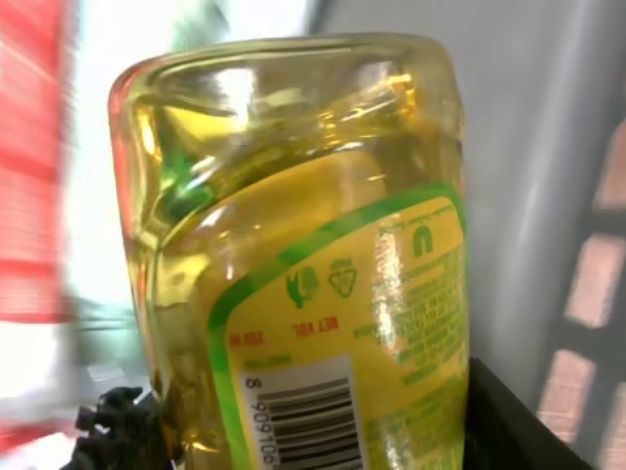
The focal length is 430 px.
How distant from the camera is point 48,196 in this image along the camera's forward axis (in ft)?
0.31

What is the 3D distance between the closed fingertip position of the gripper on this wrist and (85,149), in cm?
7.6

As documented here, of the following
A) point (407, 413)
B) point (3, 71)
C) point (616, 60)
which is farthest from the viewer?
point (616, 60)

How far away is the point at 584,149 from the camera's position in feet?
0.44

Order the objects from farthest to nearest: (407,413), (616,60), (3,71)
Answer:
1. (616,60)
2. (3,71)
3. (407,413)

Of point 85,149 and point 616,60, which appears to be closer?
point 85,149

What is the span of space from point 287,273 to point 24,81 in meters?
0.07

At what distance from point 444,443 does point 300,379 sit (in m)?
0.03

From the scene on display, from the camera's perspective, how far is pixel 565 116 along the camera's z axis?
0.14m

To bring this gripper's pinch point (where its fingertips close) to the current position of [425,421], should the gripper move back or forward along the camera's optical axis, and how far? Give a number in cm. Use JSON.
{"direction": "back", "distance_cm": 2.5}

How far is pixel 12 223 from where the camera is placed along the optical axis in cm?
9.3

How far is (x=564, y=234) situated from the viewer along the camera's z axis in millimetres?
135

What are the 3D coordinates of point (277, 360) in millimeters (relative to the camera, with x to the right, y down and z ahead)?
(-5, 19, 65)

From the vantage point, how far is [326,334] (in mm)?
65

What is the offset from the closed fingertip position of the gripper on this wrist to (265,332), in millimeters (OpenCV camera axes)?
(-10, -19, -30)

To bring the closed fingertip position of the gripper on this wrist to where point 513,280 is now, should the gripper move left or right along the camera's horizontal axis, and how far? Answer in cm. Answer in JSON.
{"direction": "right", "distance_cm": 6.6}

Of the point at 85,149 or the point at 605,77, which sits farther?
the point at 605,77

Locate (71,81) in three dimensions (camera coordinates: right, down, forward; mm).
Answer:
(-53, -34, 95)

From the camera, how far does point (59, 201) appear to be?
0.10 meters

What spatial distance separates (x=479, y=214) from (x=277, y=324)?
0.10 m

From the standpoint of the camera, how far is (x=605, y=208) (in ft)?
0.41

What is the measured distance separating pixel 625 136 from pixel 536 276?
51 millimetres

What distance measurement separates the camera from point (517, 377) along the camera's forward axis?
13.9 centimetres

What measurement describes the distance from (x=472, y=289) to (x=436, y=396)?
0.09 m

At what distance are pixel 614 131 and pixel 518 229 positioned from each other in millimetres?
42

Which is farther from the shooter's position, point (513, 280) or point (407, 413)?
point (513, 280)

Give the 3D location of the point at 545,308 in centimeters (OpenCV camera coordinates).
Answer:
(7.7, 2.4, 13.6)
